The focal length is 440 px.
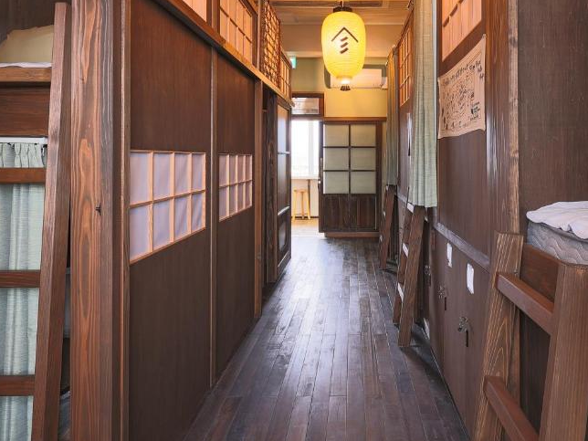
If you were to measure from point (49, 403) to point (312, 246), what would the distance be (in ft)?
17.4

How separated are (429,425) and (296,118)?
611 cm

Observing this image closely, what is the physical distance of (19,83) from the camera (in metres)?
1.53

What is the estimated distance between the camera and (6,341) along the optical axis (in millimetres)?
1588

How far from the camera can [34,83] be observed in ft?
5.01

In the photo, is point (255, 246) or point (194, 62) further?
point (255, 246)

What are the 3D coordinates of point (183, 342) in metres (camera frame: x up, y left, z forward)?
(-0.56, 0.51, 2.22)

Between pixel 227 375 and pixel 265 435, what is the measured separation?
684 millimetres

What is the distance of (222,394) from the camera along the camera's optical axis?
2.61 metres

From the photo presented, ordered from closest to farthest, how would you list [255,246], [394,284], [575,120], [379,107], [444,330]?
[575,120] < [444,330] < [255,246] < [394,284] < [379,107]

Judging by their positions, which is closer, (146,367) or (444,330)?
(146,367)

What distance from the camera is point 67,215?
1.52 meters

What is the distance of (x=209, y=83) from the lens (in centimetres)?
247

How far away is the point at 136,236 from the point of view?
5.65 ft

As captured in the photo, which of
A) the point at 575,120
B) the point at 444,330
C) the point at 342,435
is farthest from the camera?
the point at 444,330

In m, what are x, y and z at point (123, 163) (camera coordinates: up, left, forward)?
(0.20, 0.57, 1.53)

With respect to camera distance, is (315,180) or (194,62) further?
(315,180)

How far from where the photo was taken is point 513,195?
1.37m

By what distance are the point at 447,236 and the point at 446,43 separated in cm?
109

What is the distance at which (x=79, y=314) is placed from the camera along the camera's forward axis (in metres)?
1.52

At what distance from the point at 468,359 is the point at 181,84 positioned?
5.99 ft

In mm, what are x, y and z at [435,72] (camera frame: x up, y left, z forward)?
(925, -884, 2624)

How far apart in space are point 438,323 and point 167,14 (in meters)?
2.33
